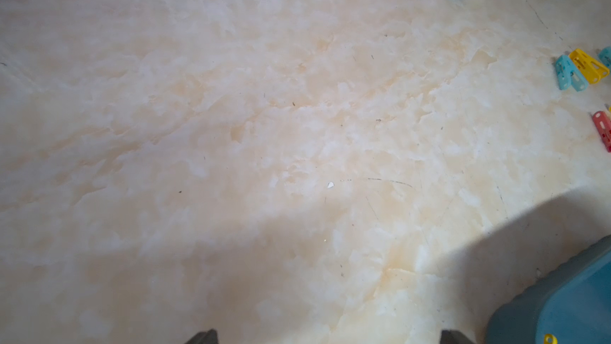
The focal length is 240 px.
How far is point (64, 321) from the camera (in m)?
0.174
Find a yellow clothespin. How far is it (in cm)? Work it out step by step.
Pixel: (591, 67)
Edge pixels: (577, 48), (601, 79)
Apparent size = √((601 - 577)² + (79 - 48)²) = 39 px
Actual size ≈ 5.4 cm
Distance from the camera = focal length · actual size / apparent size = 240 · 5.4 / 39 = 33.2 cm
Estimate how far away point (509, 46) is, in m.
0.352
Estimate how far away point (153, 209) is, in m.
0.209
